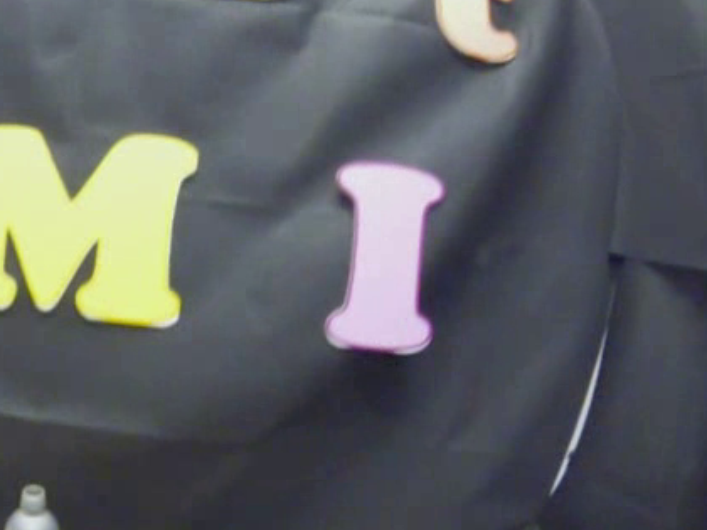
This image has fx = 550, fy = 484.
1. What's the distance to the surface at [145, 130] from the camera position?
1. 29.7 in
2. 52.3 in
1
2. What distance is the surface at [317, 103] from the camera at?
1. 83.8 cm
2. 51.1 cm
1
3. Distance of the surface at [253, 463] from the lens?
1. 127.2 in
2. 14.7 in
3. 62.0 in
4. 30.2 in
4
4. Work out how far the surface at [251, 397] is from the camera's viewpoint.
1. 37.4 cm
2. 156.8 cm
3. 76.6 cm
3
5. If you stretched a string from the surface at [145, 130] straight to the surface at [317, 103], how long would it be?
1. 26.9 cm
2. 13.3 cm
1
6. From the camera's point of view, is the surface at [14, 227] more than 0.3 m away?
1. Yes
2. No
1
